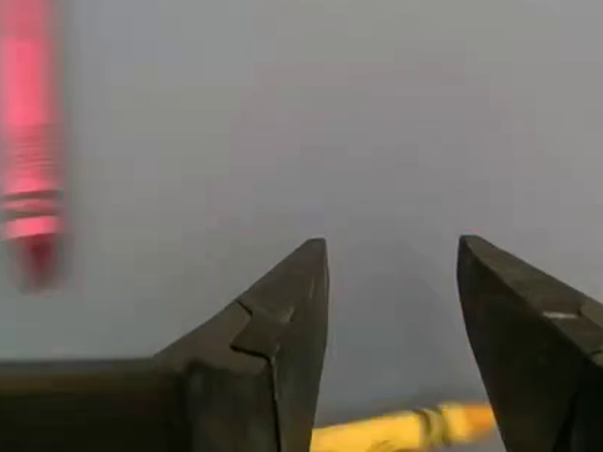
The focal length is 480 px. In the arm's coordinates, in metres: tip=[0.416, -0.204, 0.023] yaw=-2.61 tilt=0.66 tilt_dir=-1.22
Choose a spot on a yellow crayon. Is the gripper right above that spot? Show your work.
Yellow crayon: pixel (392, 429)
Where the gripper would land: (371, 275)
Offset right in the image: about 0.004 m
Offset up in the image: about -0.038 m
Image right, in the arm's axes = (cos(yaw), sin(yaw)) = (cos(-2.61), sin(-2.61)) = (-0.862, -0.507)
Image up, in the arm's axes = (-sin(yaw), cos(yaw)) = (0.507, -0.862)
Move = offset right * image right + offset up * image up = 0.004 * (-0.862, -0.507) + (-0.038) * (0.507, -0.862) = (-0.023, 0.031) m
Target = tip + move = (0.416, -0.204) + (-0.023, 0.031) = (0.393, -0.173) m
Length of the move = sqrt((-0.023)^2 + 0.031^2) = 0.039 m
Lined up (within 0.02 m)? 0.039 >= 0.02, so no
